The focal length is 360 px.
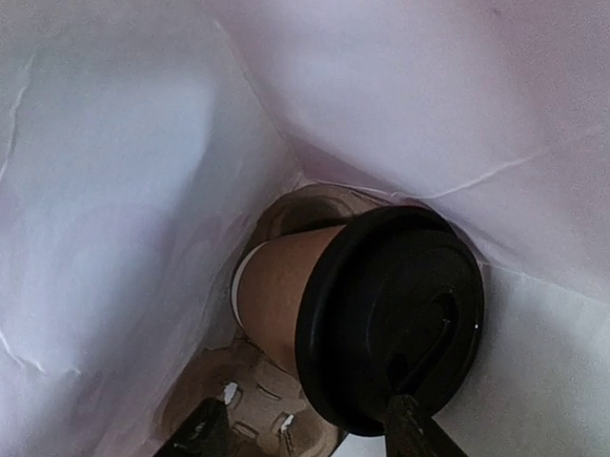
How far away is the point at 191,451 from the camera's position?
0.067m

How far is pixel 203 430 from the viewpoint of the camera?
7.5 cm

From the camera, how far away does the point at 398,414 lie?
0.083 meters

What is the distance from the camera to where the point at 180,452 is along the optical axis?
6.4cm

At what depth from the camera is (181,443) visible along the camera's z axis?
0.067m

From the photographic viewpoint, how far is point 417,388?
0.353ft

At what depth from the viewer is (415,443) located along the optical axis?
0.069m
